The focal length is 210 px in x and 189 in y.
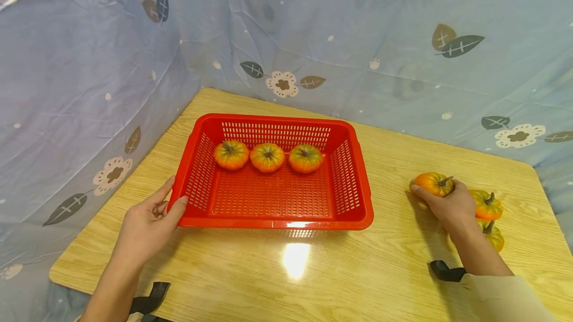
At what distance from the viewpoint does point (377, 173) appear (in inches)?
20.75

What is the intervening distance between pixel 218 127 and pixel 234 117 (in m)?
0.048

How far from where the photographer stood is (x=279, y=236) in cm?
42.8

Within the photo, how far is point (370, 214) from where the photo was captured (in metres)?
0.361

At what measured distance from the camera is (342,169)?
461mm

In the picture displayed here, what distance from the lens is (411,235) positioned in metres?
0.449

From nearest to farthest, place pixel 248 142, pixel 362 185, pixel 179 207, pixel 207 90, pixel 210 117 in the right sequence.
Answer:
1. pixel 179 207
2. pixel 362 185
3. pixel 210 117
4. pixel 248 142
5. pixel 207 90

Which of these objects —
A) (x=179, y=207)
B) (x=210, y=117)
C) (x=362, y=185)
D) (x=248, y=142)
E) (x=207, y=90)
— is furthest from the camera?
(x=207, y=90)

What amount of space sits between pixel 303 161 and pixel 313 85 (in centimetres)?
24.2

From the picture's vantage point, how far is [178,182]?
36.2cm

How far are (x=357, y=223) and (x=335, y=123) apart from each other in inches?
9.46

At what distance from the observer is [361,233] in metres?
0.445

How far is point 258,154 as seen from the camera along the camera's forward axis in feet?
1.539

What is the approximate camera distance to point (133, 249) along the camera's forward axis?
0.918ft

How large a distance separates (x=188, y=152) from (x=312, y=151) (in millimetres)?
263

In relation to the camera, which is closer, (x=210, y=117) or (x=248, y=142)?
(x=210, y=117)

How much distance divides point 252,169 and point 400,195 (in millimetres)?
361

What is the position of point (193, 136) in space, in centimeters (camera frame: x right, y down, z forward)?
(-18.6, -5.6, 42.2)

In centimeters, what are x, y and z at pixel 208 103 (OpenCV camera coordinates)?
(-22.7, -19.0, 61.2)

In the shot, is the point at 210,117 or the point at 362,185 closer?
the point at 362,185

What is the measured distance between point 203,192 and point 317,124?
29.6 centimetres

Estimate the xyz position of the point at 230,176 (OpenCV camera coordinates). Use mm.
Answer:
(-130, 40, 491)
